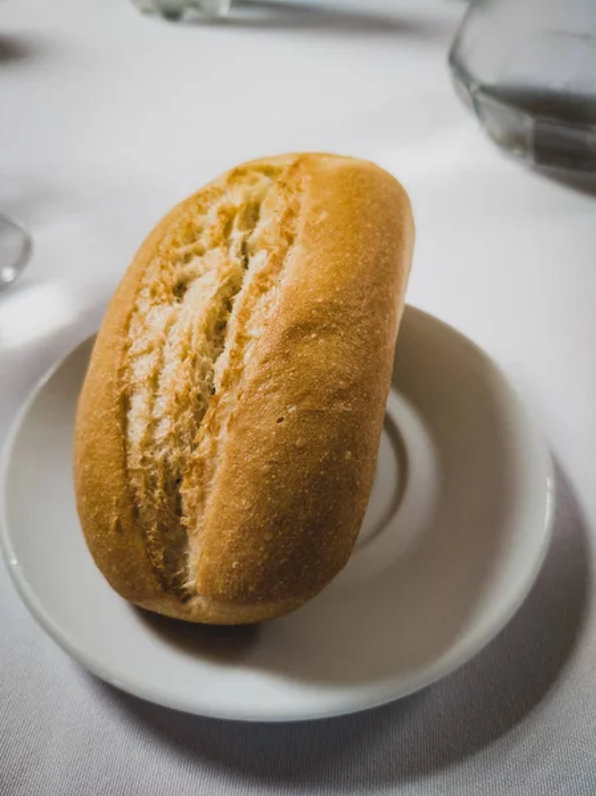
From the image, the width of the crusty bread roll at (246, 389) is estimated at seven centimetres.
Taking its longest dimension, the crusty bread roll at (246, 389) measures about twelve centimetres.
